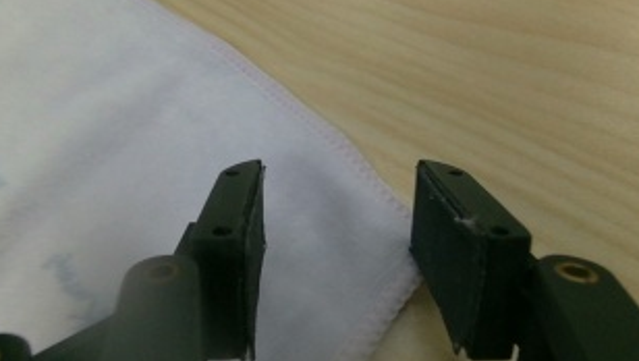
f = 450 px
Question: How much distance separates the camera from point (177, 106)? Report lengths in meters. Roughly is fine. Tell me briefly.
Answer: The distance from the camera to point (177, 106) is 0.15 m.

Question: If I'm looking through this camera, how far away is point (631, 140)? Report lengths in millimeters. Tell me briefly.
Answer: Point (631, 140) sits 127 mm from the camera.

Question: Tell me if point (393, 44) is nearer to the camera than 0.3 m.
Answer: yes

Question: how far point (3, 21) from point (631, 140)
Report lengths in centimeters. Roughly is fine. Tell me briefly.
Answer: As the crow flies, point (3, 21) to point (631, 140) is 23 cm.

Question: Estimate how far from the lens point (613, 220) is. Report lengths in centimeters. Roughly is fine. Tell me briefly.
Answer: In camera coordinates, point (613, 220) has a depth of 12 cm.

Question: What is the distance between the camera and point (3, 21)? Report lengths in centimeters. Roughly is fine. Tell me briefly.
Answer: The camera sees point (3, 21) at a depth of 18 cm.

